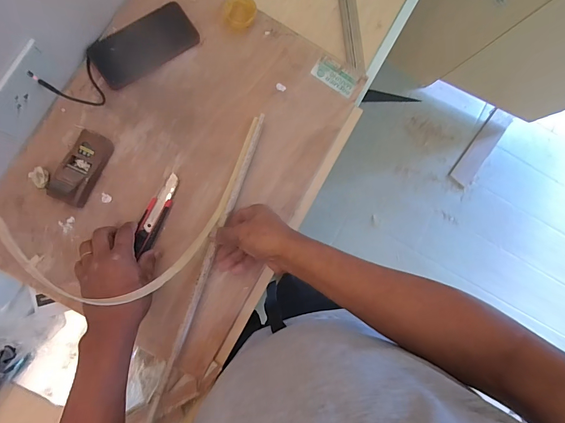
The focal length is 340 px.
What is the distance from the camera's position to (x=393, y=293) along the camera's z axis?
354mm

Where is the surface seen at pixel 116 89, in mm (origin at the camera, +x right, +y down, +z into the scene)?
(-252, -185, 500)

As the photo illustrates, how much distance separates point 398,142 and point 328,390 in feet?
4.272

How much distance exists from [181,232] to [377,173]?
3.476 feet

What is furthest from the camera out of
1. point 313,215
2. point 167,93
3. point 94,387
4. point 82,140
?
point 313,215

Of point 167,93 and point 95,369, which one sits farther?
point 167,93

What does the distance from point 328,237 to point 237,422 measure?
111.0cm

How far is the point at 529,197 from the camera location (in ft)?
4.850

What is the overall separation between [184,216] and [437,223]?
3.968ft

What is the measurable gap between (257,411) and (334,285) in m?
0.152

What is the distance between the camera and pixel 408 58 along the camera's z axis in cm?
141.1

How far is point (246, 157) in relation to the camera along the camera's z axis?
0.500 m

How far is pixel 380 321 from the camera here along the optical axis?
1.184ft

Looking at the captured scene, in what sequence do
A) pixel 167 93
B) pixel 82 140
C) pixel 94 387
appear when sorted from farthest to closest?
pixel 167 93 → pixel 82 140 → pixel 94 387

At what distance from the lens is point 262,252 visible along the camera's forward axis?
0.417 m

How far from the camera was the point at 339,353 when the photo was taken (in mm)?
315

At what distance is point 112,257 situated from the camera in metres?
0.398

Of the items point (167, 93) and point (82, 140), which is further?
point (167, 93)

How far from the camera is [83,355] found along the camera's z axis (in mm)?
368

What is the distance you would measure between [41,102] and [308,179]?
0.396 m

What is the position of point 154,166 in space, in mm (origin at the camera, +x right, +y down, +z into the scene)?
(-194, -69, 504)

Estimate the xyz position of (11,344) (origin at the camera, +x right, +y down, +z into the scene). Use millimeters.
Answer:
(-357, 175, 438)

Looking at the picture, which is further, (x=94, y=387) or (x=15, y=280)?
(x=15, y=280)
